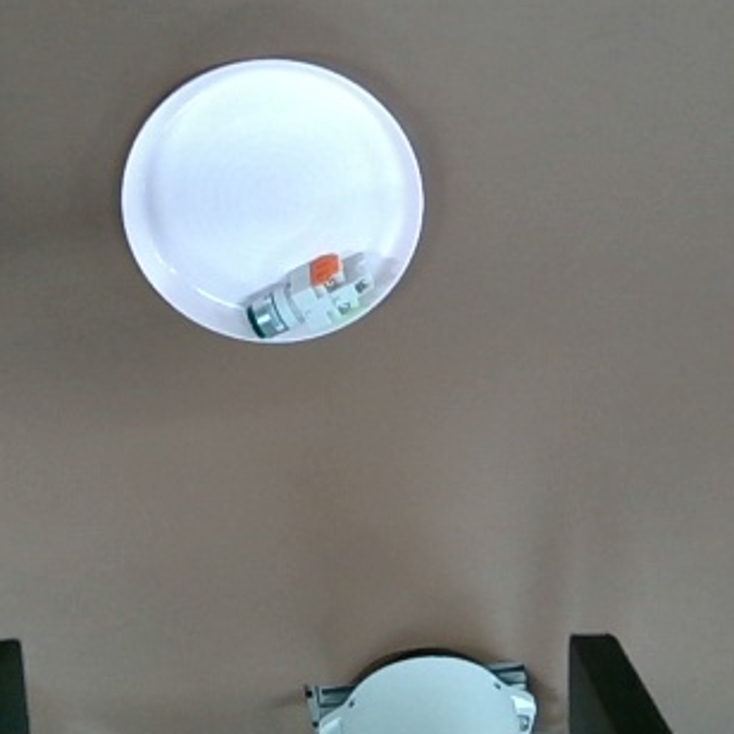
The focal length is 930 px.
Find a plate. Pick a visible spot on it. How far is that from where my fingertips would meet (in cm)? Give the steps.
Where the fingertips would meet: pixel (297, 651), depth ~ 16.4 cm
Plate: pixel (270, 163), depth ~ 56.9 cm
Ahead = object depth - fingertip depth = 56.9 - 16.4 = 40.5 cm
Right of the fingertips ~ -4.3 cm
Down from the fingertips ~ -15.4 cm
Total distance = sqrt(ahead**2 + right**2 + down**2) = sqrt(40.5**2 + (-4.3)**2 + (-15.4)**2) = 43.5 cm
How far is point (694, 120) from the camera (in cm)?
57.7
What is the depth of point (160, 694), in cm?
78.6
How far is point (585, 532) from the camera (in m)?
0.729
